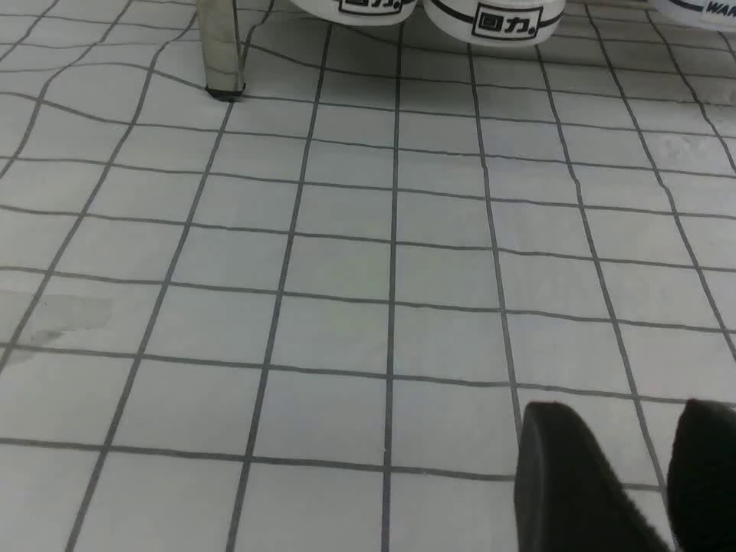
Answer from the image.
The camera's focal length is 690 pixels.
Estimate the camera's range to the spot at (89, 320). Answer in inches. Leave out the unit.
10.9

Which is nearer to us in this shot, the shelf leg located at (221, 46) or the spot at (154, 420)?
spot at (154, 420)

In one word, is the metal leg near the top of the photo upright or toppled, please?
Upright

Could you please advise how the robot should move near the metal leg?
Please move slowly around the metal leg and avoid bumping it, as it may be supporting something above.

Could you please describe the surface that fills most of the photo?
It is a floor of pale square tiles with dark grout lines.

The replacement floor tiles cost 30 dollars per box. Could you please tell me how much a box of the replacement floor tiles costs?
A box of the replacement floor tiles costs 30 dollars.

